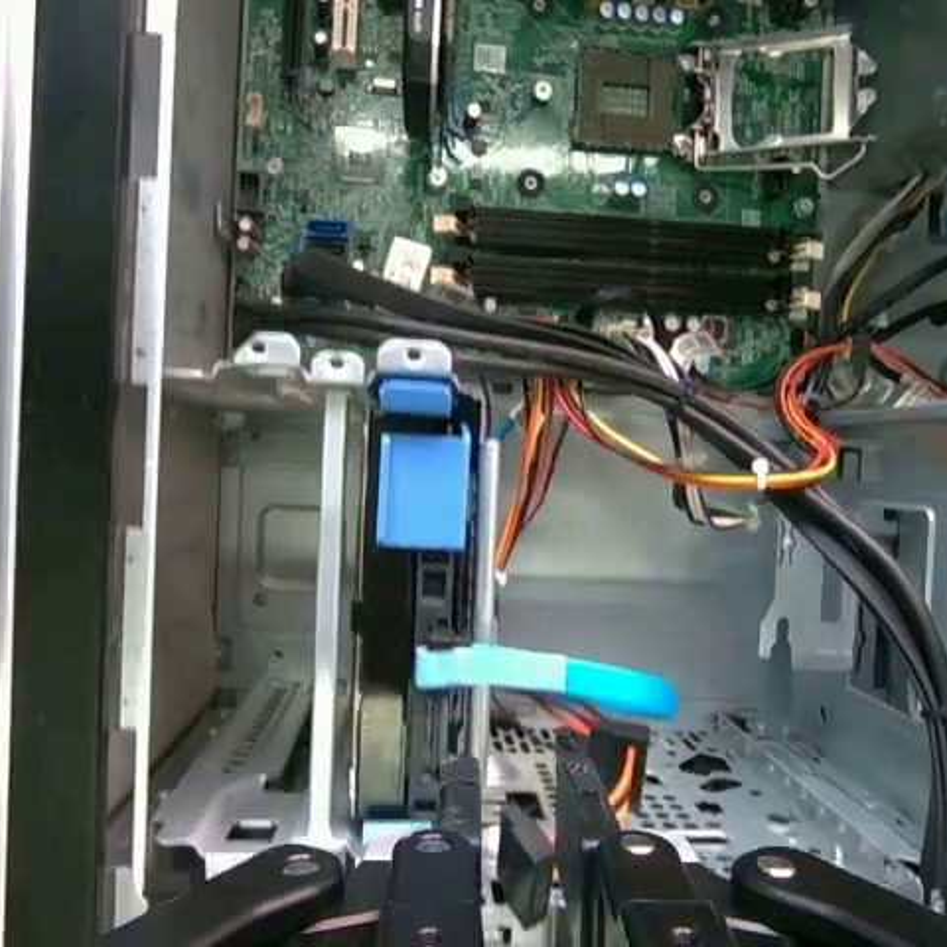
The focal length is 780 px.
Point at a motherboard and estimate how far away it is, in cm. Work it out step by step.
Position in the image: (494, 139)
Edge pixels: (237, 170), (816, 196)
Apparent size = sqrt((816 - 237)^2 + (196 - 170)^2) = 580 px
Physical size ≈ 24.4 cm
Depth = focal length * physical size / apparent size = 780 * 24.4 / 580 = 32.8 cm
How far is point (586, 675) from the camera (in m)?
0.181
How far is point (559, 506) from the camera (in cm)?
34.8
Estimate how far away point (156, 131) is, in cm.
16.9
